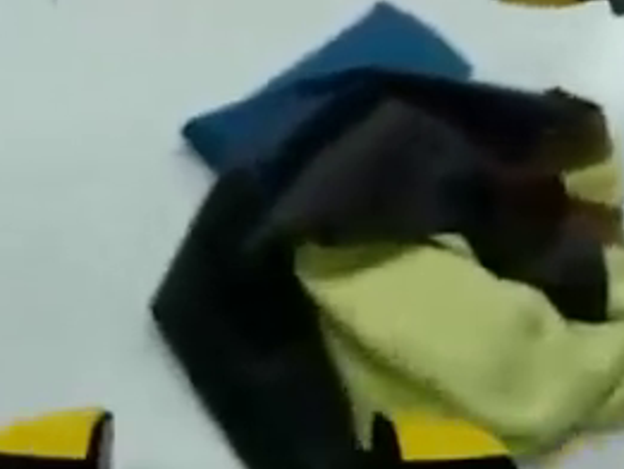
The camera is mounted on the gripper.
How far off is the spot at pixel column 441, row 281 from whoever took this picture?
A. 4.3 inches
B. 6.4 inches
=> B
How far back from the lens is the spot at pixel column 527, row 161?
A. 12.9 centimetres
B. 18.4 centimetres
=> B
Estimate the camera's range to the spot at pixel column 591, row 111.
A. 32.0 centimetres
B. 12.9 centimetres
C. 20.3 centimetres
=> C
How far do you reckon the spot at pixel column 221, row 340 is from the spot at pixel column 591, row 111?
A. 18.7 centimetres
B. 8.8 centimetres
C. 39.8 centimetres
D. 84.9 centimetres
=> A
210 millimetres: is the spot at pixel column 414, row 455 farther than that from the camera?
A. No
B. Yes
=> A
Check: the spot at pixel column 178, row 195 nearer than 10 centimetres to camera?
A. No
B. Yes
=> A
